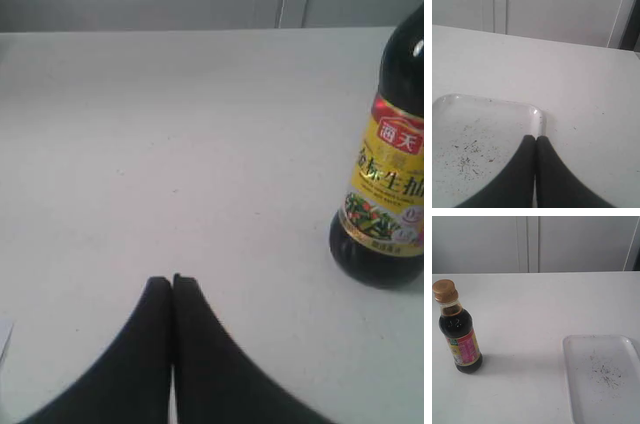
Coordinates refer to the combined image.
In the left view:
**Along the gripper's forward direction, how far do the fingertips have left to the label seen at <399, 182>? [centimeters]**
Approx. 13.5 centimeters

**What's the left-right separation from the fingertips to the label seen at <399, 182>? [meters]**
Right: 0.131 meters

